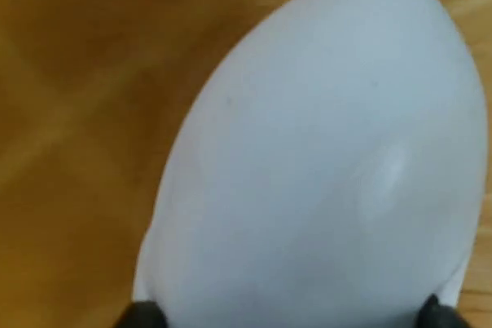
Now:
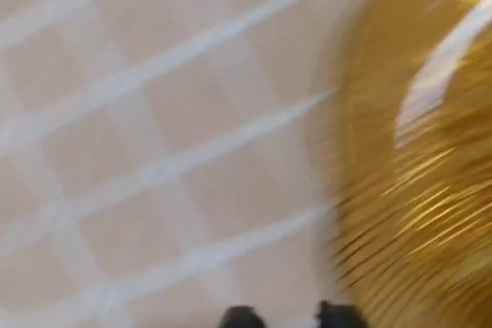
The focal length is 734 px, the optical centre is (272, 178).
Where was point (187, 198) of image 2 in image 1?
out of view
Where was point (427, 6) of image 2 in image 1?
out of view
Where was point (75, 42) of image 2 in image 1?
out of view
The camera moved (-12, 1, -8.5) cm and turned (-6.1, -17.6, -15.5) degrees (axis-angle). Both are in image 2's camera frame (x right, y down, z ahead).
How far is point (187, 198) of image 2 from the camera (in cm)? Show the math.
In image 1: out of view, so can't triangulate
Depth ≈ 30.2 cm
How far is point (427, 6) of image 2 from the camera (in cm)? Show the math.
In image 1: out of view, so can't triangulate
Depth ≈ 26.1 cm
